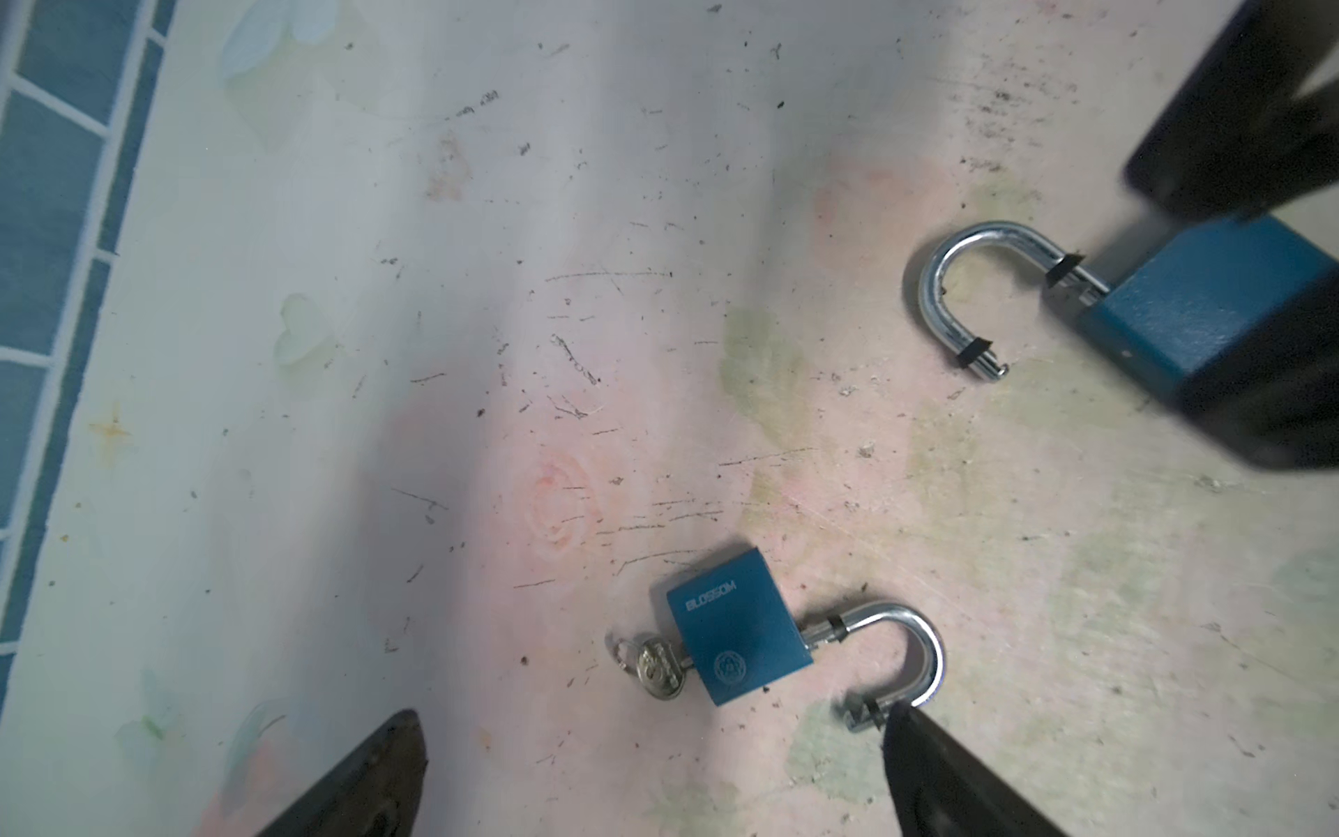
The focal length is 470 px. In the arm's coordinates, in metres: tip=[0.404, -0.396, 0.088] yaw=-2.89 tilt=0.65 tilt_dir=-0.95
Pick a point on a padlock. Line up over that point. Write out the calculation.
Padlock: at (746, 643)
Going straight down, the gripper lands at: (697, 651)
Offset right in the image: about 0.016 m
Offset up in the image: about 0.003 m
Image right, in the arm's axes = (cos(yaw), sin(yaw)) = (cos(-2.89), sin(-2.89)) = (-0.969, -0.249)
Image up, in the arm's axes = (-sin(yaw), cos(yaw)) = (0.249, -0.969)
Move = offset right * image right + offset up * image up = 0.016 * (-0.969, -0.249) + 0.003 * (0.249, -0.969) = (-0.015, -0.007) m
Target = tip + move = (0.404, -0.396) + (-0.015, -0.007) = (0.389, -0.403) m
Distance to move = sqrt((-0.015)^2 + (-0.007)^2) = 0.017 m
Lined up already (within 0.02 m)? 0.017 < 0.02, so yes
